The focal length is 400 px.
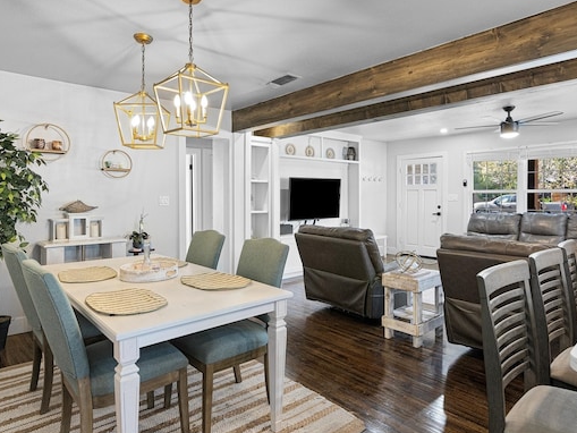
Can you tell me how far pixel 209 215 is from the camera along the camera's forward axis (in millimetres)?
5895

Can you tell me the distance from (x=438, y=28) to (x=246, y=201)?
3.45 m

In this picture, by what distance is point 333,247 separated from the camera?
161 inches

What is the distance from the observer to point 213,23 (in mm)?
2592

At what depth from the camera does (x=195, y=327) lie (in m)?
1.86

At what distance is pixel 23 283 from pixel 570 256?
3.06m

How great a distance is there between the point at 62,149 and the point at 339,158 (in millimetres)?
4676

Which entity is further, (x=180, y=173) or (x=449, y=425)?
(x=180, y=173)

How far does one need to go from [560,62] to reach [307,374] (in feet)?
10.1

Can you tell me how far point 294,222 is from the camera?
6.64m

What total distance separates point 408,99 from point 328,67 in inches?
41.7

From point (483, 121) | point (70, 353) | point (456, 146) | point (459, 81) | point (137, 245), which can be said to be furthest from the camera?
point (456, 146)

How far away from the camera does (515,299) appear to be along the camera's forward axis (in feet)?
5.11

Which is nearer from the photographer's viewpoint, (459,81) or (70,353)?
(70,353)

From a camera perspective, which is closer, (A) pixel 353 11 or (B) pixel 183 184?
(A) pixel 353 11

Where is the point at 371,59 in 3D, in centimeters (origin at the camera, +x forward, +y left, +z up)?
(324, -69, 131)

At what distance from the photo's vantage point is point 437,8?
234cm

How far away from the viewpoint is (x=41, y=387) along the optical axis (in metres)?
2.73

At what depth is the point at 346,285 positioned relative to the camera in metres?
4.11

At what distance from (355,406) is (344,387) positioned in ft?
0.80

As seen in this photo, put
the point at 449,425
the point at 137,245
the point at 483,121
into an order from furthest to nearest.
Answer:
the point at 483,121, the point at 137,245, the point at 449,425

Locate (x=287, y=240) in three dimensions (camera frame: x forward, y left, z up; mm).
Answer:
(6488, 16, -391)

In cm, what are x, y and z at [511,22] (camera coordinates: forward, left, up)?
(249, -145, 126)
